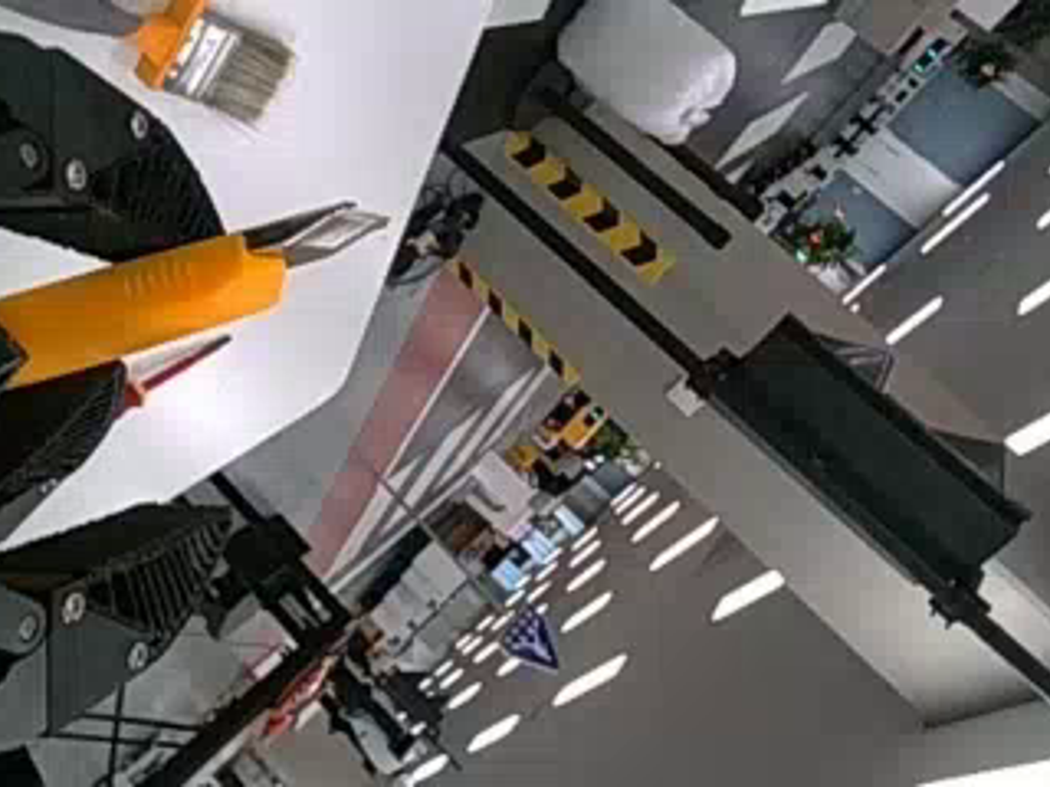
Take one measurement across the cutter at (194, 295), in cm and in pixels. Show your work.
Real span: about 1.8 cm
Edges: (181, 250), (205, 329)
Span in pixels = sqrt((205 - 181)^2 + (329 - 250)^2) = 83 px
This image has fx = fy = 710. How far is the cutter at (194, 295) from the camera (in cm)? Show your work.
Depth = focal length * real span / span in pixels = 710 * 1.8 / 83 = 15.4 cm
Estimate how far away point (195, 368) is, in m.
0.669
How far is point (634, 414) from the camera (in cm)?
285.5
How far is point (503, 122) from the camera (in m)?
2.583
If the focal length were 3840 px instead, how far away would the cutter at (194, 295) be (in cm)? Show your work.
Depth = focal length * real span / span in pixels = 3840 * 1.8 / 83 = 83.3 cm
